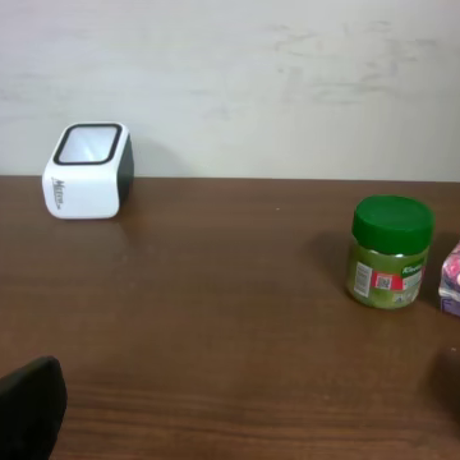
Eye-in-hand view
> Quick check: fingertips to the green-lidded jar, along the approach axis, how far (millimetres)? A rough figure will do. Don't use digits.
two hundred thirty millimetres
> How far across, left or right, is the green-lidded jar from the jaws (millimetres)? A rough figure will do. Don't use digits.
right: ninety-seven millimetres
